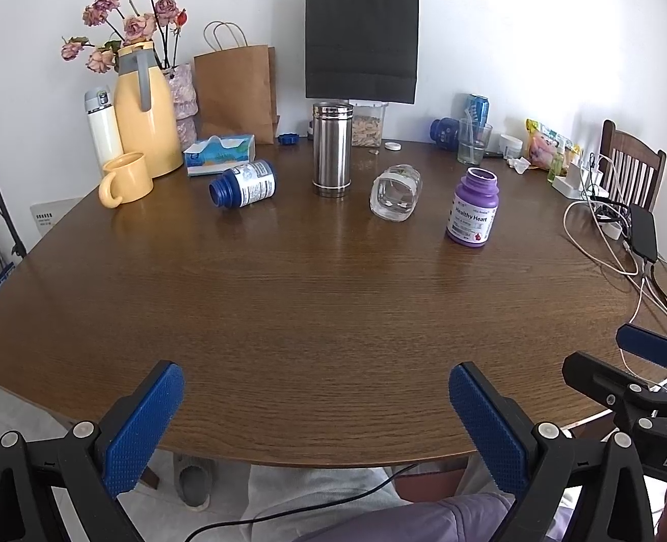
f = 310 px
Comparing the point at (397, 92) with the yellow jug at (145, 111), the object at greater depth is the point at (397, 92).
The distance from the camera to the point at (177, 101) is 62.0 cm.
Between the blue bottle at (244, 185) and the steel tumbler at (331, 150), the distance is 14.2 cm.
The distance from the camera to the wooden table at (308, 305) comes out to 31.2 cm.
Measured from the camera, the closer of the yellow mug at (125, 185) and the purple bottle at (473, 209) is the purple bottle.
